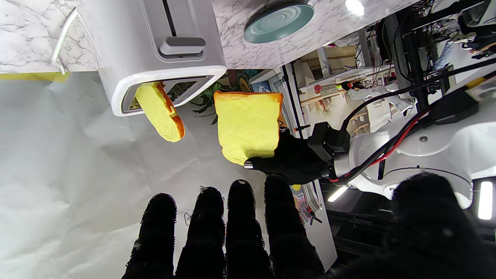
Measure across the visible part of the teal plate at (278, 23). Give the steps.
Physical size ≈ 18.0 cm
Edge pixels: (244, 35), (314, 12)
Size in the image = sqrt((314 - 244)^2 + (35 - 12)^2) = 74 px
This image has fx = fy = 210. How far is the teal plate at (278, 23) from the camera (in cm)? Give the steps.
Depth = focal length * physical size / size in the image = 210 * 18.0 / 74 = 51.1 cm
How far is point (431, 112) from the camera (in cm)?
22.6
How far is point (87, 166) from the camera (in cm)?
77.0
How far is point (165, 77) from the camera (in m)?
0.234
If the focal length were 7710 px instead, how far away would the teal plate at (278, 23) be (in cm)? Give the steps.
Depth = focal length * physical size / size in the image = 7710 * 18.0 / 74 = 1875.4 cm
